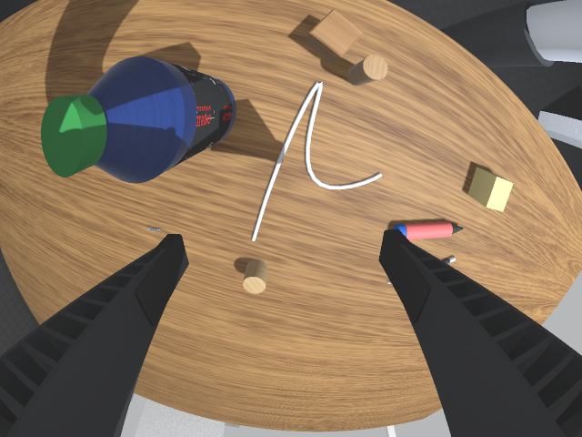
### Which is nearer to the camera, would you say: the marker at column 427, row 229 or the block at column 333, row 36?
The block.

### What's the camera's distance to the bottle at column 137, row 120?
7.4 cm.

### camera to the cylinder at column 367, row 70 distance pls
12.6 cm.

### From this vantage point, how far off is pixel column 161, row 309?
7.4 cm.

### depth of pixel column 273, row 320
30.2 cm.

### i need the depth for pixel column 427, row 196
21.9 cm.

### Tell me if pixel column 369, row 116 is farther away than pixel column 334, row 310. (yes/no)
No.

